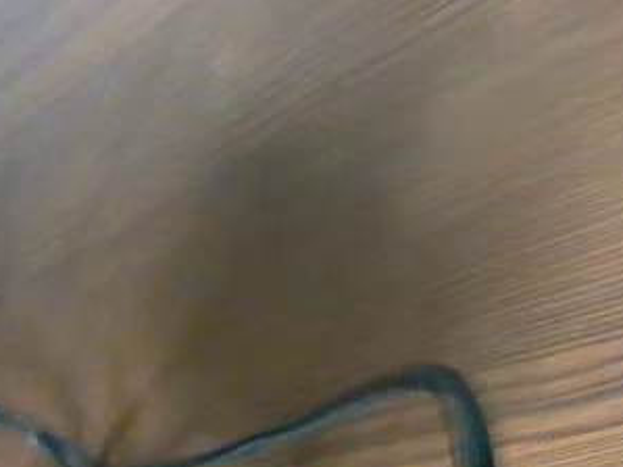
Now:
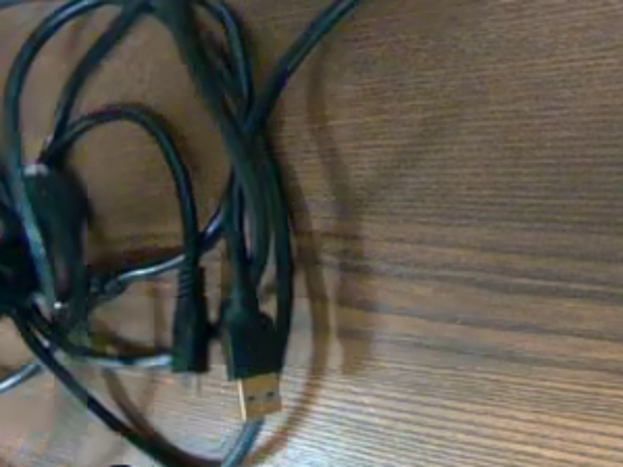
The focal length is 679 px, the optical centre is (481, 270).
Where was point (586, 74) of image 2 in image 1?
[263, 331]
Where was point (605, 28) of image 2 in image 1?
[267, 302]
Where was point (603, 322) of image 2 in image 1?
out of view
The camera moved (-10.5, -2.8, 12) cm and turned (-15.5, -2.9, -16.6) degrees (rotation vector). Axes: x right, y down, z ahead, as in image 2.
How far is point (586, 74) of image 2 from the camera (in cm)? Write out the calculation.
In image 1: (263, 331)
Lens distortion: small
Without the rotation = (263, 331) rotated by (15.5, 2.9, 16.6) degrees = (314, 88)
Shift in x = 314 - 586 = -272 px
Pixels from centre = 314 - 481 = -167 px
Depth = (focal length × move right - pixels from centre × move ahead) / shift = (679 × (-10.5) - (-167) × 12) / (-272) = (-7129.5 - (-2004)) / (-272) = -5125.5 / (-272) = 18.8 cm
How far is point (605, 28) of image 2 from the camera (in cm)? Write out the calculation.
In image 1: (267, 302)
Lens distortion: small
Without the rotation = (267, 302) rotated by (15.5, 2.9, 16.6) degrees = (324, 59)
Shift in x = 324 - 605 = -281 px
Pixels from centre = 324 - 481 = -157 px
Depth = (focal length × move right - pixels from centre × move ahead) / shift = (679 × (-10.5) - (-157) × 12) / (-281) = (-7129.5 - (-1884)) / (-281) = -5245.5 / (-281) = 18.7 cm
